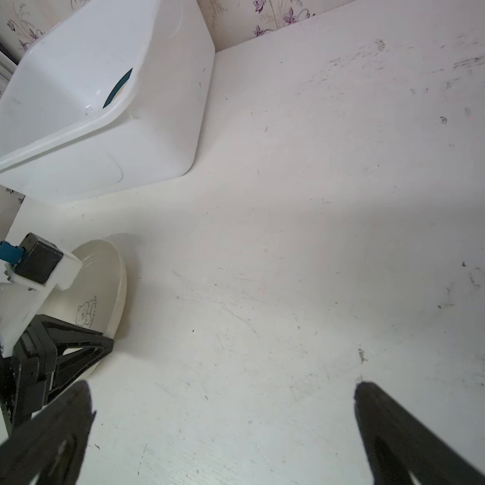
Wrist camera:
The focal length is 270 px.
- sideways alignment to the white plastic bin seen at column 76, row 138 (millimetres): left: 179
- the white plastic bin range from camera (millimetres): 339
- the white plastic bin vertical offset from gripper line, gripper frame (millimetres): up: 43
